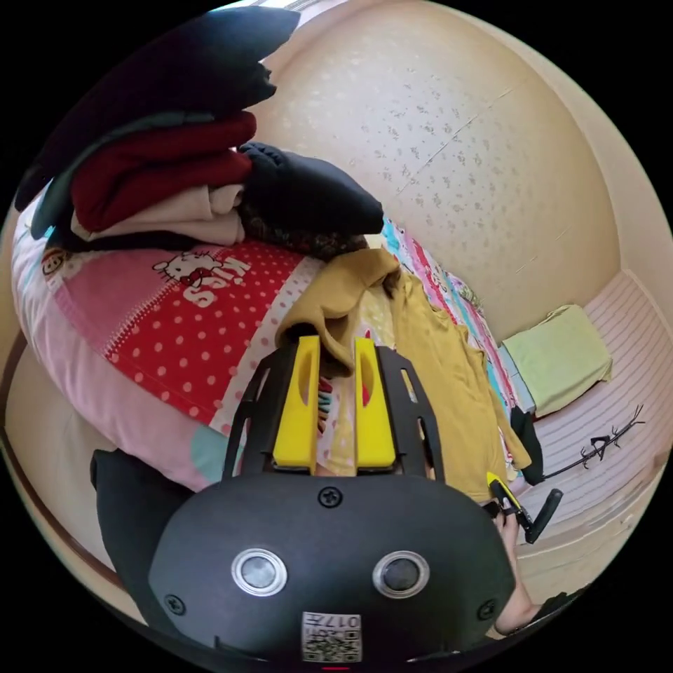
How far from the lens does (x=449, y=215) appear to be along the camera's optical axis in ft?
3.98

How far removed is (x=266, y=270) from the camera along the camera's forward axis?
0.26 m

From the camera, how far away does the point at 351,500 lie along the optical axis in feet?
0.14

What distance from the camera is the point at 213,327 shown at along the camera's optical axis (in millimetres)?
169

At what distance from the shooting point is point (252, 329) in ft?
0.64

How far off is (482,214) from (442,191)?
0.39 meters

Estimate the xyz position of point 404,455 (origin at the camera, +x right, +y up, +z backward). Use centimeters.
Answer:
(2.3, -4.1, -6.2)

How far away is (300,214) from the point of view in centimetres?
26.9

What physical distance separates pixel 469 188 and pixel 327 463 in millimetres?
1821

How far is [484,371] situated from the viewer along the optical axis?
0.58 meters

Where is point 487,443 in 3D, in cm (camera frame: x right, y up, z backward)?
(36.3, -24.7, -36.4)

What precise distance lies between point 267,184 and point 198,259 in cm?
13.3

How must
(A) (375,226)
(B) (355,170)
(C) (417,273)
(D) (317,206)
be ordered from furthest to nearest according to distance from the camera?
1. (B) (355,170)
2. (C) (417,273)
3. (A) (375,226)
4. (D) (317,206)

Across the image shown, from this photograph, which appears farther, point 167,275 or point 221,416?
point 167,275

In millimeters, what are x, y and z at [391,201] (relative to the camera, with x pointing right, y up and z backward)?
(390, 1062, -1239)

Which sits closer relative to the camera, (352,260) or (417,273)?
(352,260)

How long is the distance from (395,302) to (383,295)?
0.107ft

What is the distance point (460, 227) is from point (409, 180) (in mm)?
556

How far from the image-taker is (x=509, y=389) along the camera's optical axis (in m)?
0.88

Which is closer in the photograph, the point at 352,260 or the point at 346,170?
the point at 352,260

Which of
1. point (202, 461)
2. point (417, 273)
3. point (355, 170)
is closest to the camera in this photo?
point (202, 461)

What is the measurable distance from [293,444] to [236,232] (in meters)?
0.30

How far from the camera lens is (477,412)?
42.3cm
